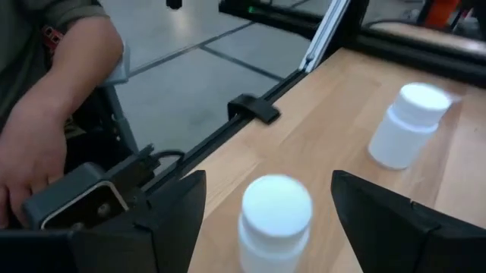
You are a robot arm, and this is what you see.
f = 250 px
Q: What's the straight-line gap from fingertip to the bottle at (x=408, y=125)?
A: 154 millimetres
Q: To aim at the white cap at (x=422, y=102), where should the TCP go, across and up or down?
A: 126 millimetres right / 15 millimetres up
